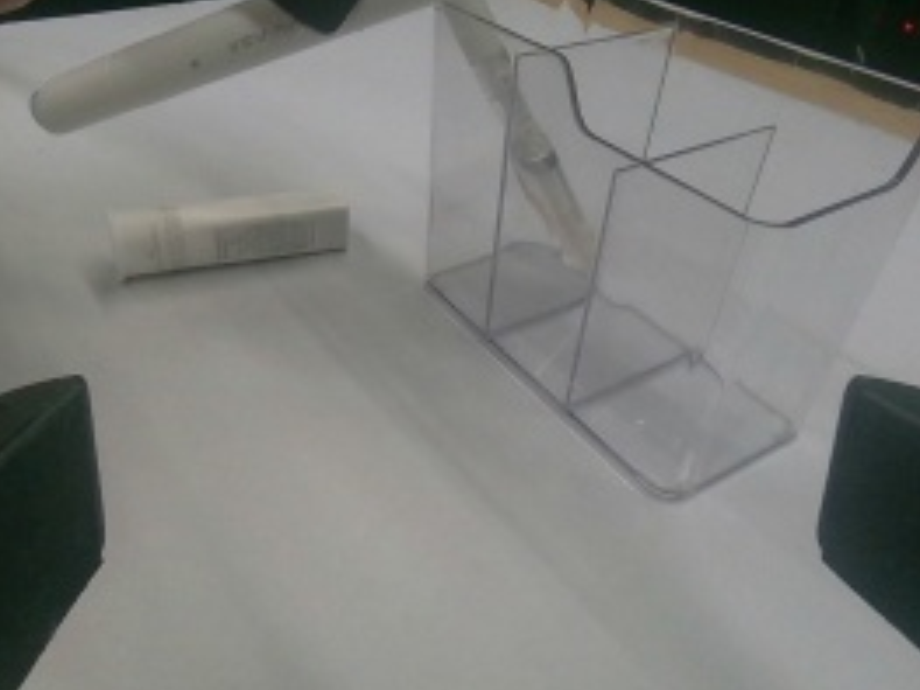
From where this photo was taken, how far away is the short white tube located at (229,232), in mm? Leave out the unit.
283
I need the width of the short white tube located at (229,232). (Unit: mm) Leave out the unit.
23
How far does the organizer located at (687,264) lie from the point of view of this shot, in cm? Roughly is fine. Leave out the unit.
17
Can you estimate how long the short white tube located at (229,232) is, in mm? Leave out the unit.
87
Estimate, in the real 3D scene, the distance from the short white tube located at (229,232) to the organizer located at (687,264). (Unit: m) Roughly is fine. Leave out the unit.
0.17
